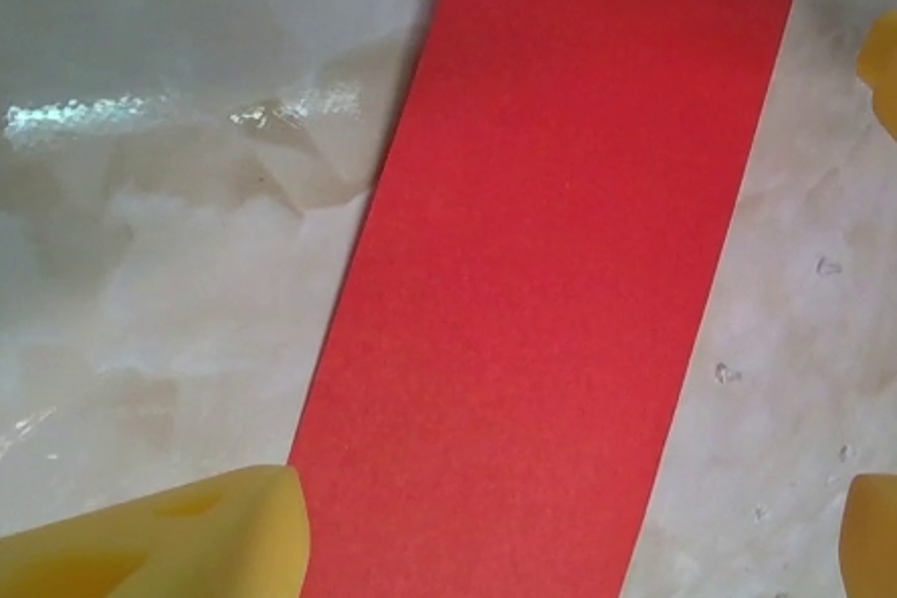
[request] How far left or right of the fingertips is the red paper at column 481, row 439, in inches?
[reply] 0.8in to the left.
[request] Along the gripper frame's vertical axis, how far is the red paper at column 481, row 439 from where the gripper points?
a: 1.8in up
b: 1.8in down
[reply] b
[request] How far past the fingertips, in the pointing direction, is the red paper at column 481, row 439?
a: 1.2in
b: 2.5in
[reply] b
